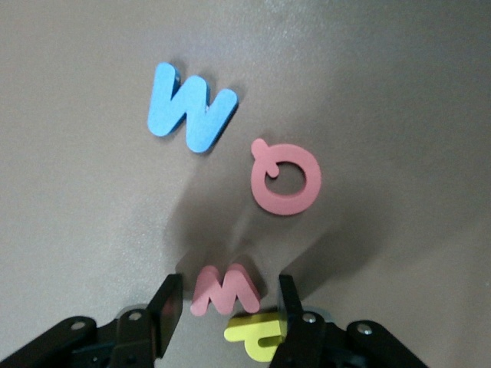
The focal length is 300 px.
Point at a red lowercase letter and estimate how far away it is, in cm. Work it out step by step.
Position in the image: (223, 290)
Edge pixels: (193, 292), (254, 287)
Size in the image = √((254 - 193)² + (292 - 287)²) = 61 px
Actual size ≈ 3.2 cm
Distance = focal length × actual size / size in the image = 300 × 3.2 / 61 = 15.7 cm
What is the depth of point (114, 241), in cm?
15.6
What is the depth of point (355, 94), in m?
0.133
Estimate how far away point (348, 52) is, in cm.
12.9
